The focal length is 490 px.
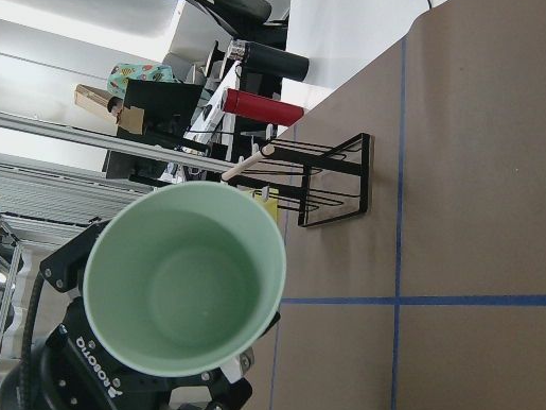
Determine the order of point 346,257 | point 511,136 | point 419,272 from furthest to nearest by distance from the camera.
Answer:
point 346,257, point 419,272, point 511,136

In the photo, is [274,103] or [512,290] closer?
[512,290]

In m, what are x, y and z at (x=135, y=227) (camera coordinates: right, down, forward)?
(-0.062, 0.010, 0.217)

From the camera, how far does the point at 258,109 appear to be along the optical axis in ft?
4.33

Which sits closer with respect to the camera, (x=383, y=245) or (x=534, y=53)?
(x=534, y=53)

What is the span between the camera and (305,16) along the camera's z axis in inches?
58.42

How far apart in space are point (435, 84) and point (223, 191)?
535 millimetres

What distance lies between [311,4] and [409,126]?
910 millimetres

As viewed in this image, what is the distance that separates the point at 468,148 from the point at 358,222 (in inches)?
9.60

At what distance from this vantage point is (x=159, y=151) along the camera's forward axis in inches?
53.58

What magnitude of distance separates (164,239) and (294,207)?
2.607 feet

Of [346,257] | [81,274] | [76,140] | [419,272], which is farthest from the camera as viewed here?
[76,140]

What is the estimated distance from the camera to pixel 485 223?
21.32 inches

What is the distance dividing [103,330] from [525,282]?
42.3cm

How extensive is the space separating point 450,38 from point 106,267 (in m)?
0.59

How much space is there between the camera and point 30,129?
49.99 inches

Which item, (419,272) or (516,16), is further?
(419,272)

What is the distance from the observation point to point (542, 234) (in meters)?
0.47

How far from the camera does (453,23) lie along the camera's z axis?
0.65 meters

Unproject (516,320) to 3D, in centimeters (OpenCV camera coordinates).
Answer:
(23.6, 11.1, 48.3)

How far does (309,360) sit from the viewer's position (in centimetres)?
86.9

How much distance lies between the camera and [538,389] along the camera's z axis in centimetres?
45.1

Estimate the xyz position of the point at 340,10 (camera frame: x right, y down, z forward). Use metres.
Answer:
(0.174, -0.499, 1.248)
